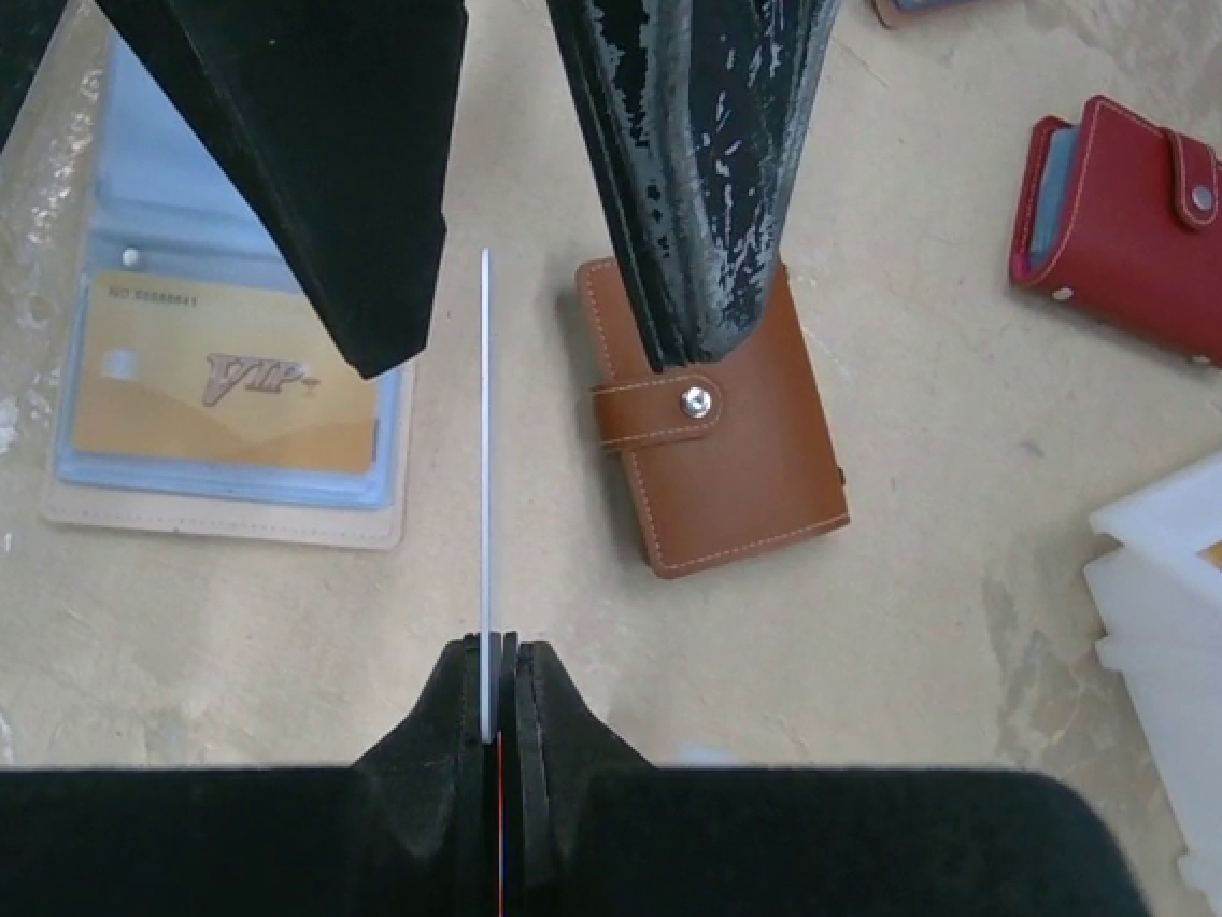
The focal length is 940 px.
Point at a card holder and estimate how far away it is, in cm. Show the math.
Position in the image: (1154, 237)
Edge pixels: (1115, 324), (1193, 137)
Apparent size = √((1193 − 1115)² + (324 − 137)²) = 203 px
True size ≈ 7.7 cm
Depth = focal length × true size / apparent size = 940 × 7.7 / 203 = 35.7 cm
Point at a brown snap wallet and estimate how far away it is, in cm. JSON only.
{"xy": [711, 427], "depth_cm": 29.6}
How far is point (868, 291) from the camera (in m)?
0.343
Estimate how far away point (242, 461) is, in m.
0.277
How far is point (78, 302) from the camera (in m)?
0.272
